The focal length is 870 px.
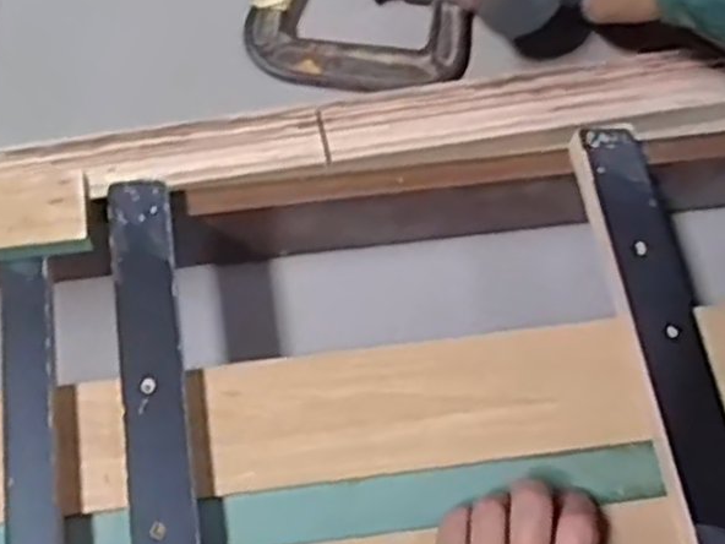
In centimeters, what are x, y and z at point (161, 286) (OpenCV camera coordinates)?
(-11.5, 0.8, 48.7)

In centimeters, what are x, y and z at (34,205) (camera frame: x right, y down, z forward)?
(-18.6, -3.8, 48.2)

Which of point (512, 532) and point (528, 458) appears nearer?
point (512, 532)

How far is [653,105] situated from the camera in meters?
0.656

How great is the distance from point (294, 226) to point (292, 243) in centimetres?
2.2

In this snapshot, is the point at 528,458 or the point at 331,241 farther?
the point at 331,241

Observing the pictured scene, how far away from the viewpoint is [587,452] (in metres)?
0.490

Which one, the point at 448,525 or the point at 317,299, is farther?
the point at 317,299

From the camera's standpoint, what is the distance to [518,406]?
49.7cm

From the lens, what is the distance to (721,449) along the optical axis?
0.488 m

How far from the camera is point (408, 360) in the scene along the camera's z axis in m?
0.497

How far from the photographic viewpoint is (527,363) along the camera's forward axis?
502 millimetres

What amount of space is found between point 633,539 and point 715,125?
339mm

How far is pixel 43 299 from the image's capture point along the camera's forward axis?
48.4 centimetres

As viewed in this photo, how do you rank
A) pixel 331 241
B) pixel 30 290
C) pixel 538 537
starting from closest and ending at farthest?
1. pixel 538 537
2. pixel 30 290
3. pixel 331 241

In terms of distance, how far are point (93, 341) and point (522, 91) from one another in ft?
1.152

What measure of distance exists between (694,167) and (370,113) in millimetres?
219

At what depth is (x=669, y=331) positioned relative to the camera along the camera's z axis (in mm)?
502

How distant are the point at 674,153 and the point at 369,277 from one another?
0.207 metres

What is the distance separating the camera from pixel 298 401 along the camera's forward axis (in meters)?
0.485

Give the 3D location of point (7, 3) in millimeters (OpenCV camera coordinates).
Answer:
(-344, -260, 829)

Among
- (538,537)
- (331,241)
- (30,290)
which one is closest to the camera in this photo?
(538,537)
